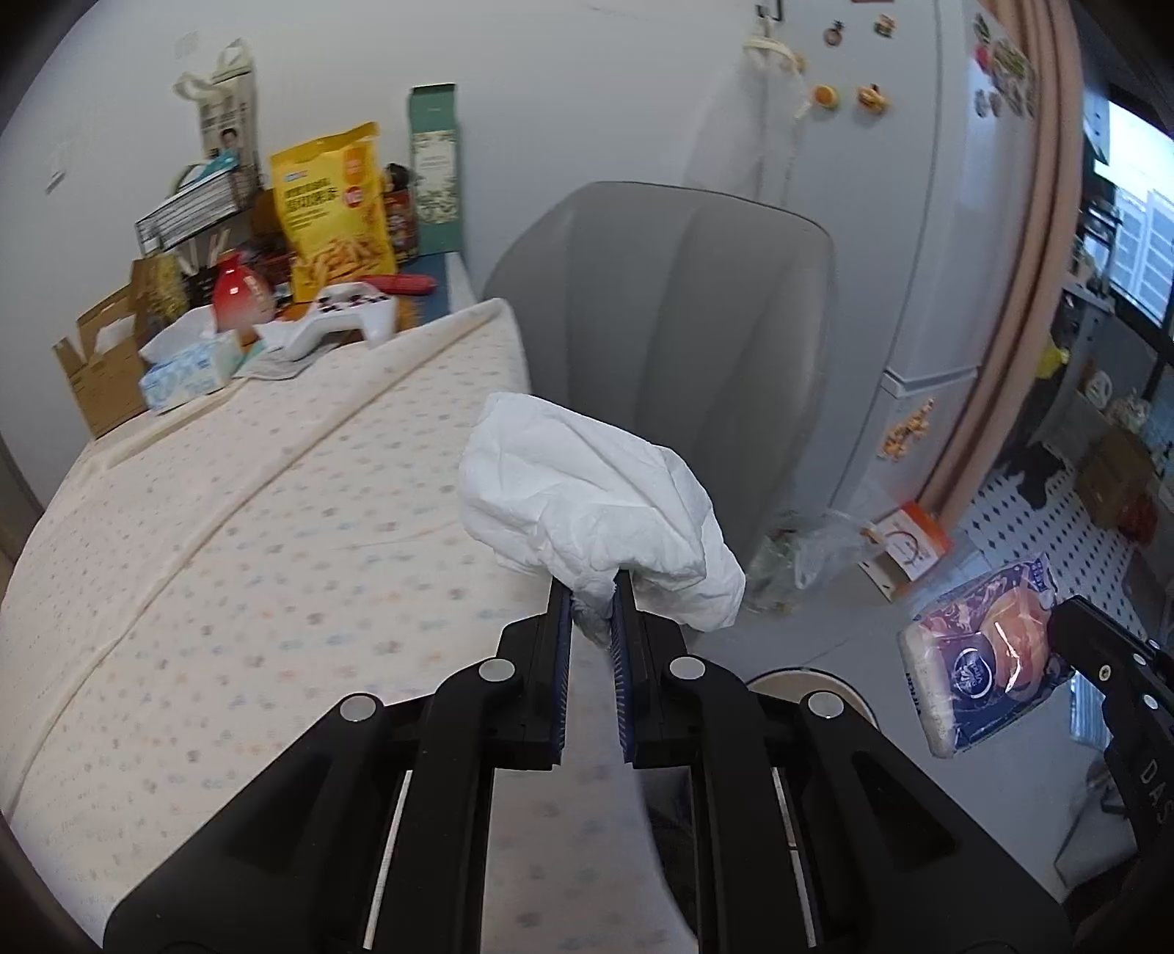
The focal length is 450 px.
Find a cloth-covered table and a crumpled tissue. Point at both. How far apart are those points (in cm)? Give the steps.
Cloth-covered table: pixel (220, 551), depth ≈ 24.7 cm
Crumpled tissue: pixel (593, 500), depth ≈ 11.9 cm
Gap in the image plane ≈ 27.6 cm
Depth gap = 24.7 − 11.9 = 12.8 cm
Distance = √(gap in the image plane² + depth gap²) = √(27.6² + 12.8²) = 30.4 cm
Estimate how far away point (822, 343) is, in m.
0.35
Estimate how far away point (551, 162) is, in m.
0.79
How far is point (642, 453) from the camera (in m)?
0.12
